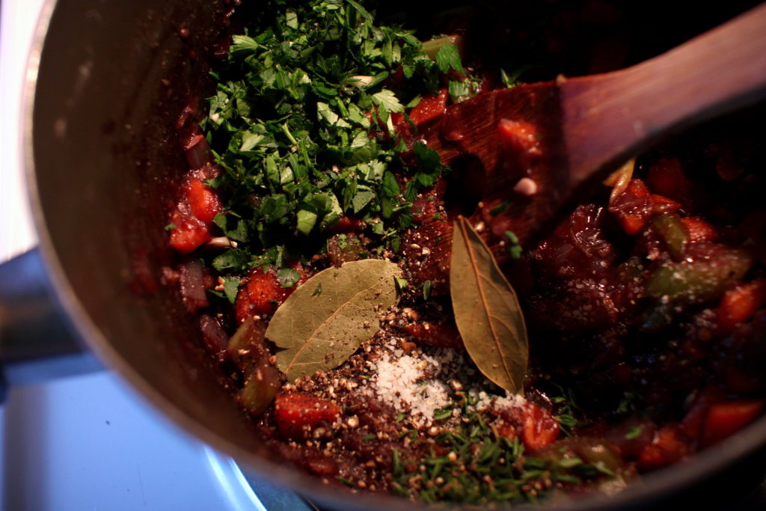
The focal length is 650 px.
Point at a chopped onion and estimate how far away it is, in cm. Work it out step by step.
Position in the image: (192, 285)
Edges: (189, 260), (195, 311)
Size in pixels = sqrt((195 - 189)^2 + (311 - 260)^2) = 51 px
Real size: about 1.5 cm
Distance = focal length * real size / size in pixels = 650 * 1.5 / 51 = 19.1 cm
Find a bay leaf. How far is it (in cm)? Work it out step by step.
Position in the image: (486, 310)
Edges: (457, 218), (514, 391)
Size in pixels = sqrt((514 - 457)^2 + (391 - 218)^2) = 182 px
Real size: about 5.3 cm
Distance = focal length * real size / size in pixels = 650 * 5.3 / 182 = 18.9 cm
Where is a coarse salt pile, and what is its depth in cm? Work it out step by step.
Position in the image: (411, 386)
Edges: (378, 360), (440, 408)
Size in pixels = sqrt((440 - 378)^2 + (408 - 360)^2) = 78 px
Real size: about 2.4 cm
Distance = focal length * real size / size in pixels = 650 * 2.4 / 78 = 20.0 cm
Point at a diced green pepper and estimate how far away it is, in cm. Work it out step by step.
Position in the image: (699, 277)
Edges: (646, 292), (752, 261)
Size in pixels = sqrt((752 - 646)^2 + (292 - 261)^2) = 110 px
Real size: about 3.1 cm
Distance = focal length * real size / size in pixels = 650 * 3.1 / 110 = 18.3 cm
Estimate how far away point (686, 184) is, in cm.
20.5
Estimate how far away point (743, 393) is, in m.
0.170
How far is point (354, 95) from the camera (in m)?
0.215
